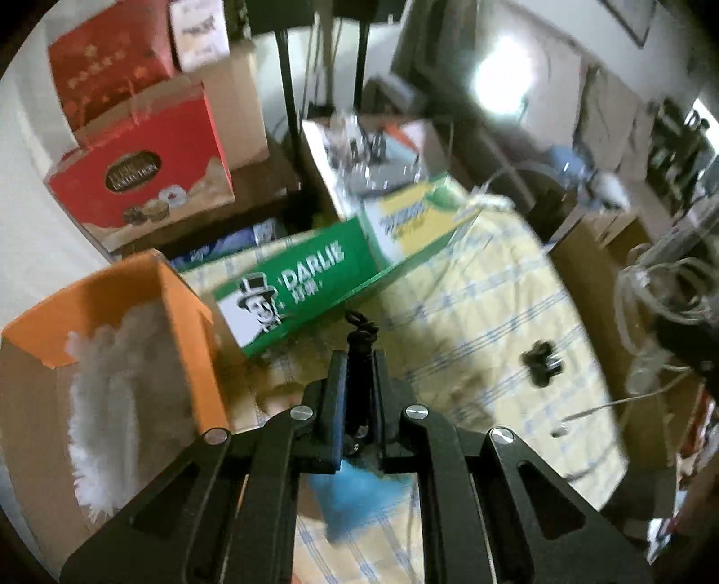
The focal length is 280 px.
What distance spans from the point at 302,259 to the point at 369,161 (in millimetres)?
375

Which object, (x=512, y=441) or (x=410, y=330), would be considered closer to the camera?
(x=512, y=441)

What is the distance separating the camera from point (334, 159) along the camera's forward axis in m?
0.500

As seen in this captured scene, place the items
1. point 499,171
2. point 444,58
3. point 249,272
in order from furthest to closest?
point 444,58
point 499,171
point 249,272

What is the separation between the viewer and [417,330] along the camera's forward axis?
220 millimetres

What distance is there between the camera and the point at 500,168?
0.454m

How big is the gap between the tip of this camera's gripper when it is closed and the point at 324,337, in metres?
0.084

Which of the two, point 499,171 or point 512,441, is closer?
point 512,441

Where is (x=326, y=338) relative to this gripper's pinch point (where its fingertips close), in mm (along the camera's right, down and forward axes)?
(-24, 4, 80)

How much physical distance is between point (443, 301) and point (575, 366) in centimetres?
16.7

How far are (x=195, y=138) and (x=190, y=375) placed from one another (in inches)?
15.88

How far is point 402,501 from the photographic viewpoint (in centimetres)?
15.8

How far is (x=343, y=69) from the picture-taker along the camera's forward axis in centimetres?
70.6

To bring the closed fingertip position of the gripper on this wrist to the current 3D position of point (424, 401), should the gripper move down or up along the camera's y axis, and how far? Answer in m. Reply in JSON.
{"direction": "down", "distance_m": 0.050}

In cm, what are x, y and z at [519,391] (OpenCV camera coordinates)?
(14.2, 9.0, 20.1)

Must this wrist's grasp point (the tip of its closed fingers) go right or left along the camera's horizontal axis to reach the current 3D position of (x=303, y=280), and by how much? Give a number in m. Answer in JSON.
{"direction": "left", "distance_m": 0.036}

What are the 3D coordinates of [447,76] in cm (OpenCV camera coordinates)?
(25.2, -59.7, 57.5)

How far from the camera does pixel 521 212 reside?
43.7 centimetres

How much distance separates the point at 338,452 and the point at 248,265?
0.653 feet

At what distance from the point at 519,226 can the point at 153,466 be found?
16.36 inches

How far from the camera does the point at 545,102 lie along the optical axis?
0.573 metres

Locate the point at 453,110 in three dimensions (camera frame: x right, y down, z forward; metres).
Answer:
(0.242, -0.451, 0.563)

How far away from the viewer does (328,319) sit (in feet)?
0.650

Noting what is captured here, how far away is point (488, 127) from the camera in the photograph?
1.517 ft

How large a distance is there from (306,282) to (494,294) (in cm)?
17.4

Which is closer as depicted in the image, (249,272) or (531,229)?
(249,272)

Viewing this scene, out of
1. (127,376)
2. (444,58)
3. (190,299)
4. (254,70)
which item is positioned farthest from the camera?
(444,58)
